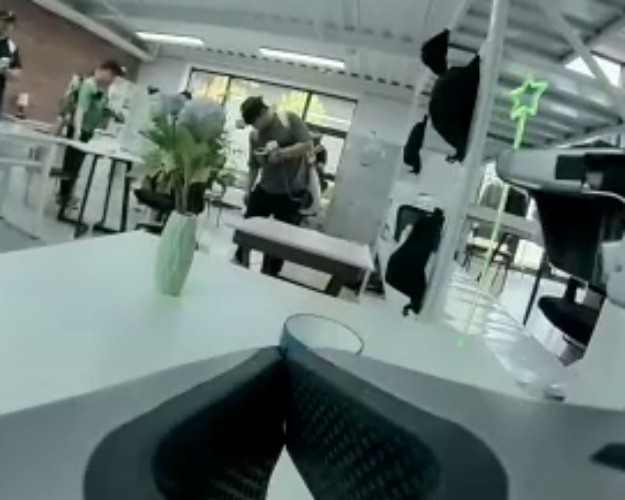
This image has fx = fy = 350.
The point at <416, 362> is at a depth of 0.58 m.
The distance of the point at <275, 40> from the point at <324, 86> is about 1.01 m.
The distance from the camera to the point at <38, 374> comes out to 0.29 m.
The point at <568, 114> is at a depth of 1.21 m.
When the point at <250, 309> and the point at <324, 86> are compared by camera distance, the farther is the point at <324, 86>.
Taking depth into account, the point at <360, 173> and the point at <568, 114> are 4.42 m apart.
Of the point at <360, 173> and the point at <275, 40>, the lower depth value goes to the point at <275, 40>.
